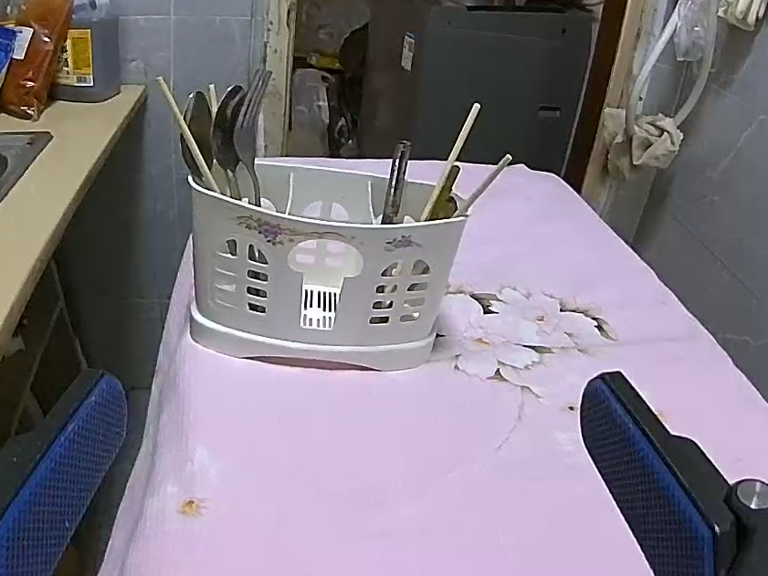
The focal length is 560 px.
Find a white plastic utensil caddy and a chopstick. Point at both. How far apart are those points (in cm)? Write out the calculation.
White plastic utensil caddy: at (304, 279), depth ≈ 36.3 cm
Chopstick: at (203, 163), depth ≈ 35.3 cm
Gap across the image ≈ 9.9 cm
Depth gap = 36.3 − 35.3 = 1.0 cm
Straight-line distance = √(gap across the image² + depth gap²) = √(9.9² + 1.0²) = 10.0 cm
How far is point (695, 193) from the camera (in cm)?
100.3
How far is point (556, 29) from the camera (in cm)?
136.6
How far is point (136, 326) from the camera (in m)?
1.157
